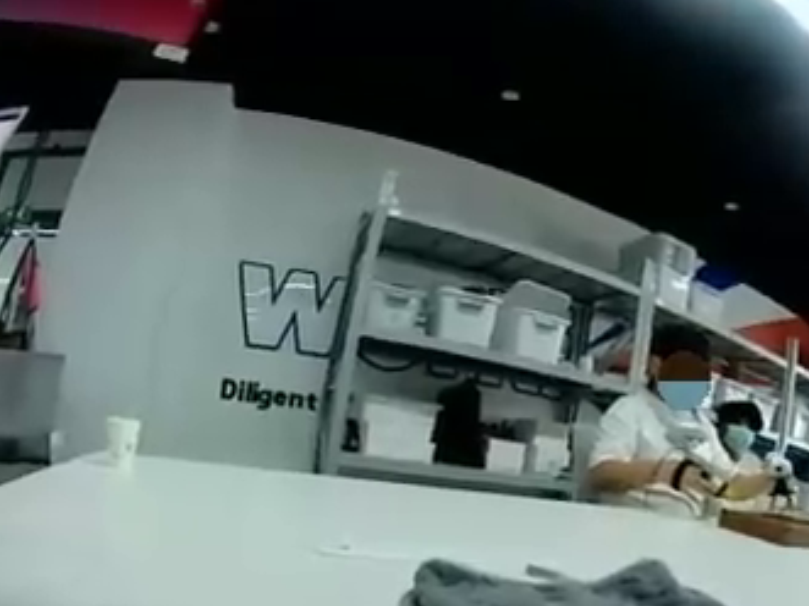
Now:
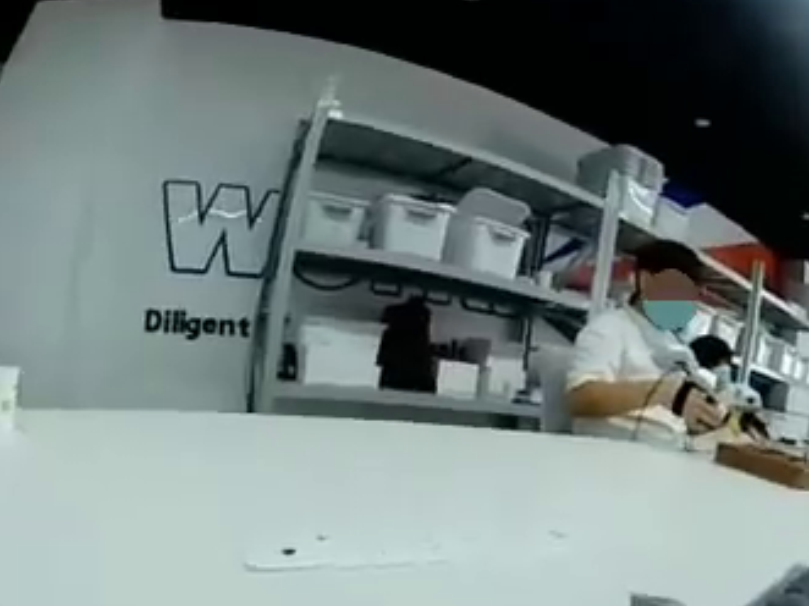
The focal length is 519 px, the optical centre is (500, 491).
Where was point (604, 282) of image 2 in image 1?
[641, 365]
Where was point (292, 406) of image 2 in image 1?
[355, 473]
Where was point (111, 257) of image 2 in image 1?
[191, 328]
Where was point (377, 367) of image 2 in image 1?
[431, 444]
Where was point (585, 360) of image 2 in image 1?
[603, 441]
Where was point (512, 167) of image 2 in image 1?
[553, 260]
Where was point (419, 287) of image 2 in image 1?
[472, 370]
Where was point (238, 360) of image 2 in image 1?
[305, 431]
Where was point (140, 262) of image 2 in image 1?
[217, 335]
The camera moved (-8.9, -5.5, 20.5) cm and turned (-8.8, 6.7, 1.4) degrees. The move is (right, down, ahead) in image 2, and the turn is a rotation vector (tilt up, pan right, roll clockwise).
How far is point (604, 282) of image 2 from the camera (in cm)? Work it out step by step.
Same point in image 1: (641, 365)
Lens distortion: too large to triangulate
Depth by eye ≈ 242.4 cm
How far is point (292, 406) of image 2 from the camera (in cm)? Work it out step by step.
Same point in image 1: (355, 473)
Lens distortion: too large to triangulate
Depth by eye ≈ 221.9 cm
